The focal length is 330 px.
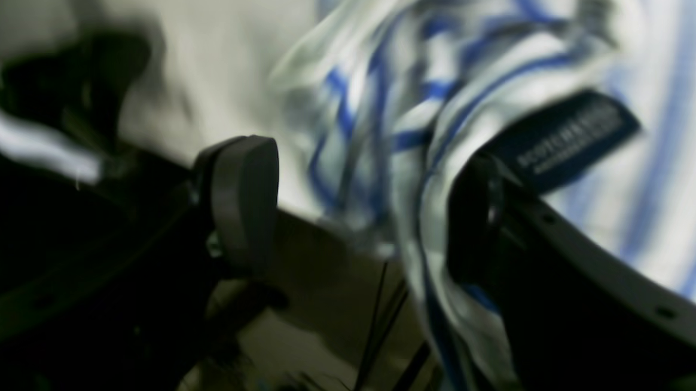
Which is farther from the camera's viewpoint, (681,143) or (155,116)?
(155,116)

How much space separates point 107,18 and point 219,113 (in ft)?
0.476

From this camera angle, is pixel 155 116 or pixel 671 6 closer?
pixel 671 6

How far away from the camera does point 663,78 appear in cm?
12.9

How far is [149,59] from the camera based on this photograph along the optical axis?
281 millimetres

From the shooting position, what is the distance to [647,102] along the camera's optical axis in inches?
5.24

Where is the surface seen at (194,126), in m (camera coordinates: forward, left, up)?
(0.283, 0.132, 0.060)

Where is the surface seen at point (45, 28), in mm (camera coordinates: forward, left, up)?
(345, 321, 177)

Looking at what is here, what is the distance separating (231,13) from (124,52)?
0.137 meters

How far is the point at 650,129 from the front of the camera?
13.6 centimetres

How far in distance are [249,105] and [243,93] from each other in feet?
0.033

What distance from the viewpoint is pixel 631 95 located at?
0.437 feet

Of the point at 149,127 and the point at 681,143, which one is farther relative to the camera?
the point at 149,127

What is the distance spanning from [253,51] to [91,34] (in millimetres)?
199

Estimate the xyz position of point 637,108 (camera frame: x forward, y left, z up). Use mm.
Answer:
(134, -122, 36)

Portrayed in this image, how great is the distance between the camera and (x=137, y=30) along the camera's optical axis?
10.85 inches

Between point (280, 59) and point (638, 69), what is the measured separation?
0.623 ft

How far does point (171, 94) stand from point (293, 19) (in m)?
0.145

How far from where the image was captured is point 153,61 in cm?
28.0

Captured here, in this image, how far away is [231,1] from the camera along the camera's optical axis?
8.74 inches

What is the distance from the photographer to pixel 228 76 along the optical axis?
0.809 feet
